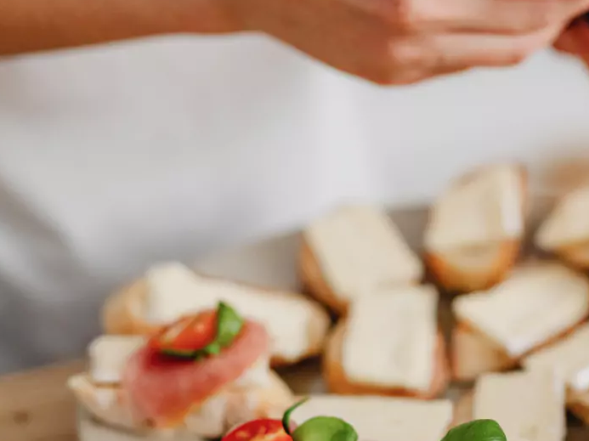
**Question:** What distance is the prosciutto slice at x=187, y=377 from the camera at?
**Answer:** The camera is 66.9 cm from the prosciutto slice at x=187, y=377.

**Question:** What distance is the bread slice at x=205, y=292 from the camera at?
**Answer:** The camera is 75.8 cm from the bread slice at x=205, y=292.

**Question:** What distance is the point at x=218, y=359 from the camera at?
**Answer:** The camera is 67.1 cm from the point at x=218, y=359.

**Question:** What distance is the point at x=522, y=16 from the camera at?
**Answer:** The camera is 66.4 cm from the point at x=522, y=16.

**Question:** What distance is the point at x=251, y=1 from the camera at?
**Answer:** The camera is 68.1 cm from the point at x=251, y=1.

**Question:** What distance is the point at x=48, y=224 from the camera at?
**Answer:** The camera is 82.8 cm from the point at x=48, y=224.

